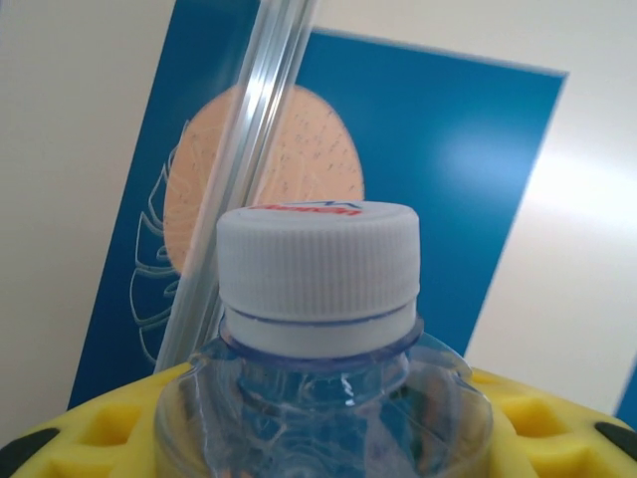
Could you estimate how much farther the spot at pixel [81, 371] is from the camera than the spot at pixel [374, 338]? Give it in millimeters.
247
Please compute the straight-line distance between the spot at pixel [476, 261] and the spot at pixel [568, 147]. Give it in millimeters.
125
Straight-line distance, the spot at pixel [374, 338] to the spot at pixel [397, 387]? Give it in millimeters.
10
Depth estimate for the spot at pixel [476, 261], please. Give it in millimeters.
358
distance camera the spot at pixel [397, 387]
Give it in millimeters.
75
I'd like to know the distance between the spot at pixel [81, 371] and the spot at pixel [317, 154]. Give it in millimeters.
292
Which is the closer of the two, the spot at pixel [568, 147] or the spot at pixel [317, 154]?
spot at pixel [568, 147]
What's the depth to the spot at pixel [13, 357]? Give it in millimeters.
263
